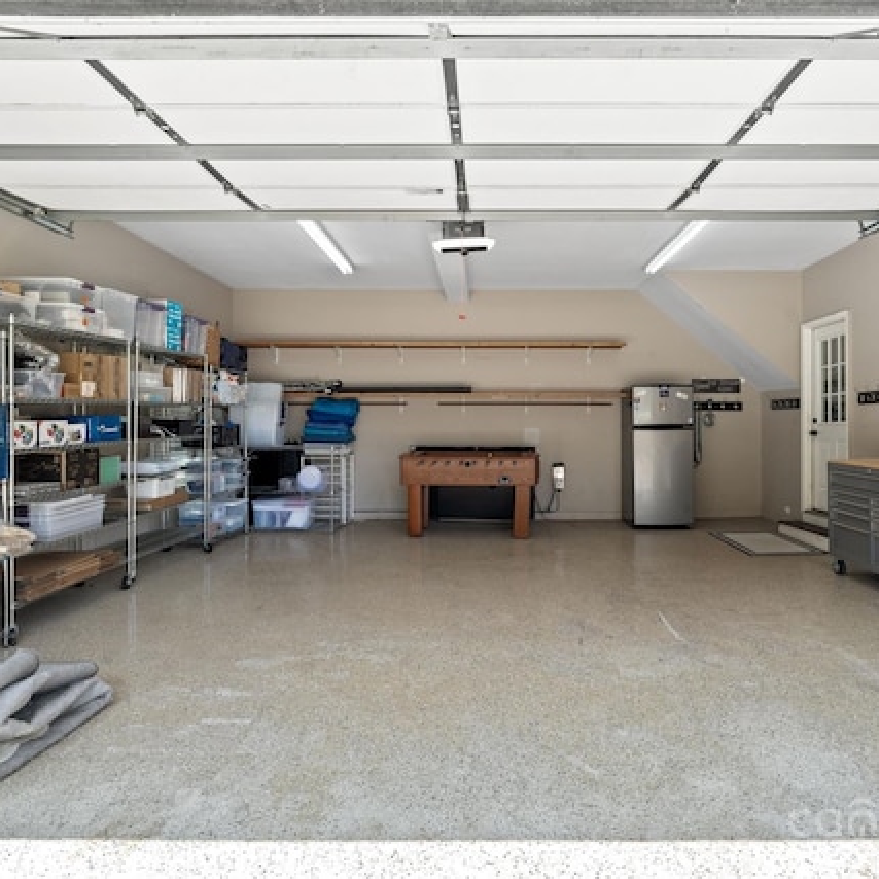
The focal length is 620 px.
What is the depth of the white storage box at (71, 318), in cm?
355.9
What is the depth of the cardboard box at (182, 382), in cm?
499.4
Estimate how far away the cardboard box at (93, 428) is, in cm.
401.2
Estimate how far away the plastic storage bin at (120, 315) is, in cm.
422.3
